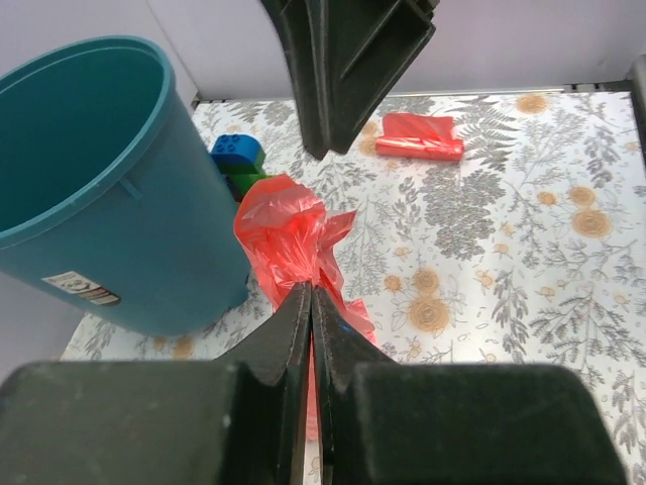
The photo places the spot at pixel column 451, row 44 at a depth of 61 cm.
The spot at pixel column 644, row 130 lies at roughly 51 cm from the camera.
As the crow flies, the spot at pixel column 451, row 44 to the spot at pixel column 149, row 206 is 53 cm.
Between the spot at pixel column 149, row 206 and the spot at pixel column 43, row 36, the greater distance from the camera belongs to the spot at pixel column 43, row 36.
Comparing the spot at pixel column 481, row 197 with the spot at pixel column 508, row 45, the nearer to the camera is the spot at pixel column 481, row 197.
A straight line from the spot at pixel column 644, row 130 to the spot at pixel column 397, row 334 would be 43 cm long.
